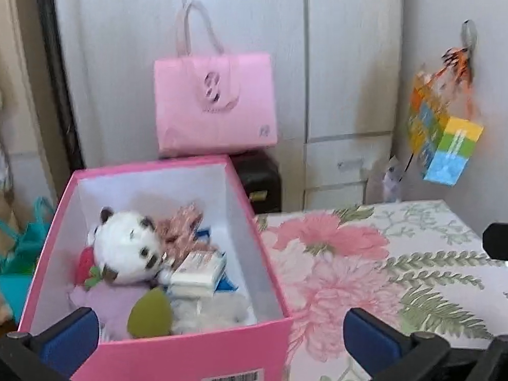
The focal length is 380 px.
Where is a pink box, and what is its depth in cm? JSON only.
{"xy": [171, 374], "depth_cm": 27.0}
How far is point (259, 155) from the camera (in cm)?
105.7
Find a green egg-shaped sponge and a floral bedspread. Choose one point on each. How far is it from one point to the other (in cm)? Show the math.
Green egg-shaped sponge: pixel (151, 316), depth ≈ 33.6 cm
Floral bedspread: pixel (408, 262), depth ≈ 46.2 cm
Difference across the image ≈ 31.5 cm
Depth difference = 46.2 - 33.6 = 12.6 cm
Total distance = sqrt(difference across the image^2 + depth difference^2) = sqrt(31.5^2 + 12.6^2) = 33.9 cm
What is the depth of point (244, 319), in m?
0.38
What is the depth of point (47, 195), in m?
1.27
